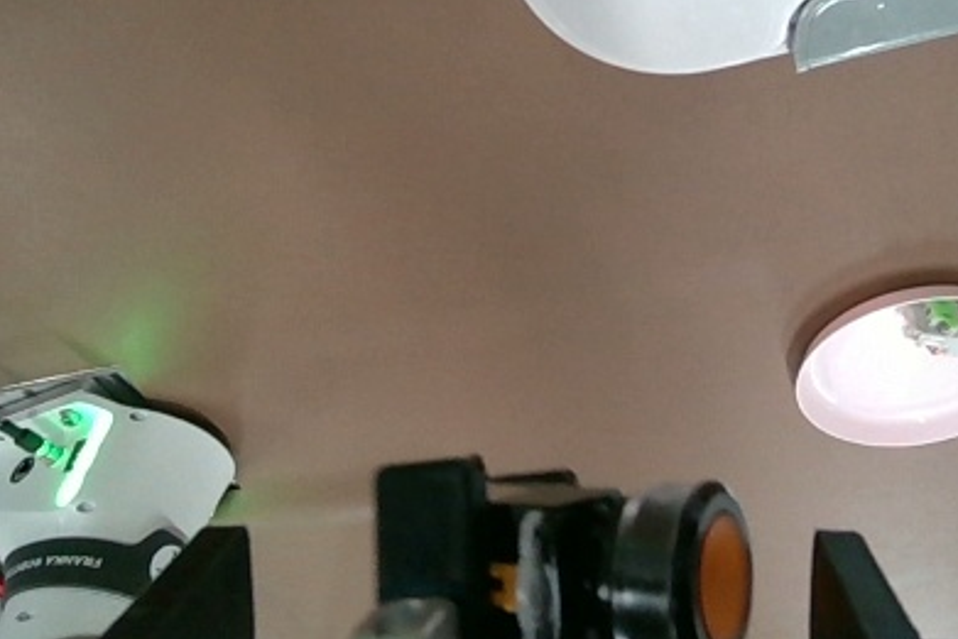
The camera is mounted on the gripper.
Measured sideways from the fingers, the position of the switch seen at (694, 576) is 4.2 centimeters right.
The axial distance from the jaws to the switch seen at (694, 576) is 12.4 centimeters.
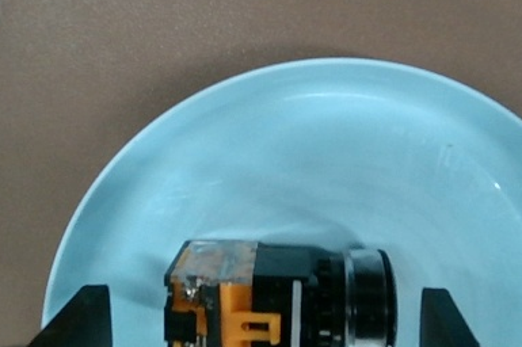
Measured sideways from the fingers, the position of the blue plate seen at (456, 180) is 6.3 centimeters right.
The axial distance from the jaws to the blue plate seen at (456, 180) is 1.6 centimeters.
